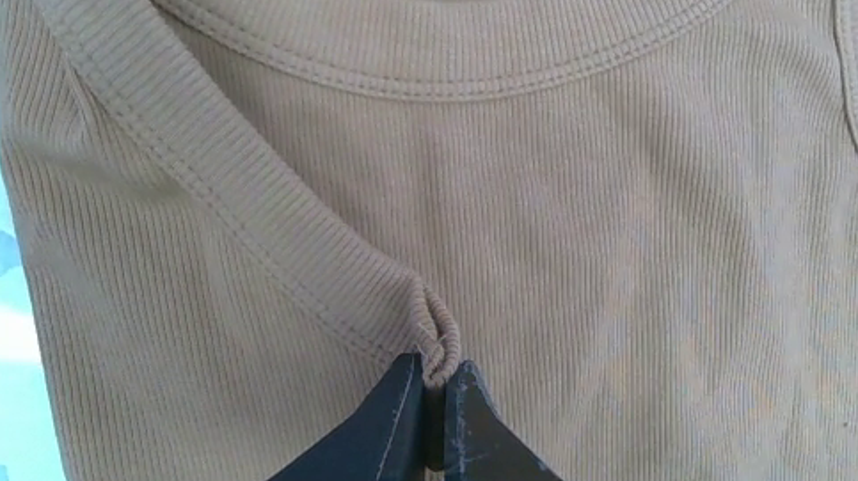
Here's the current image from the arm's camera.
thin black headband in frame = NO
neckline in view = YES
